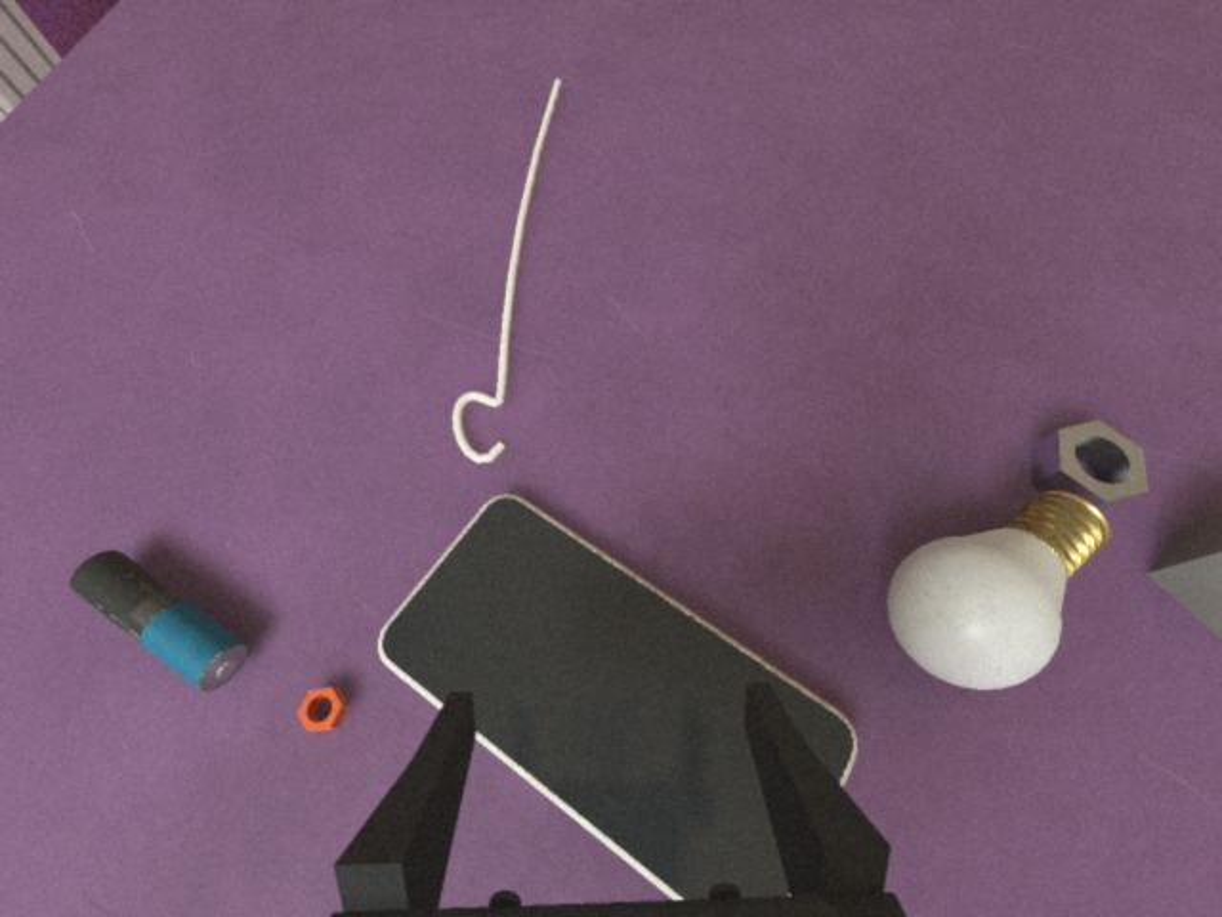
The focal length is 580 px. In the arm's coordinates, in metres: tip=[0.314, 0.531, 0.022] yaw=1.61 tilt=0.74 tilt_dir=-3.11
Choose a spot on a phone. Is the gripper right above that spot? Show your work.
Phone: pixel (608, 698)
Spot straight below the gripper: (608, 713)
Error right in the picture ≈ -0.001 m
Error up in the picture ≈ 0.005 m
Picture right, in the arm's axes = (cos(yaw), sin(yaw)) = (cos(1.61), sin(1.61)) = (-0.039, 0.999)
Picture up, in the arm's axes = (-sin(yaw), cos(yaw)) = (-0.999, -0.039)
Move = error right × picture right + error up × picture up = -0.001 × (-0.039, 0.999) + 0.005 × (-0.999, -0.039) = (-0.005, -0.001) m
Goal = tip + move = (0.314, 0.531) + (-0.005, -0.001) = (0.309, 0.530) m
Distance to move = √((-0.005)² + (-0.001)²) = 0.005 m
Lined up (within 0.02 m)? 0.005 < 0.02, so yes
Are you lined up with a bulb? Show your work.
Bulb: pixel (995, 593)
Spot straight below the gripper: (608, 713)
Error right in the picture ≈ 0.116 m
Error up in the picture ≈ 0.028 m
Picture right, in the arm's axes = (cos(yaw), sin(yaw)) = (cos(1.61), sin(1.61)) = (-0.039, 0.999)
Picture up, in the arm's axes = (-sin(yaw), cos(yaw)) = (-0.999, -0.039)
Move = error right × picture right + error up × picture up = 0.116 × (-0.039, 0.999) + 0.028 × (-0.999, -0.039) = (-0.032, 0.115) m
Goal = tip + move = (0.314, 0.531) + (-0.032, 0.115) = (0.282, 0.646) m
Distance to move = √((-0.032)² + 0.115²) = 0.119 m
Lined up (within 0.02 m)? 0.119 ≥ 0.02, so no
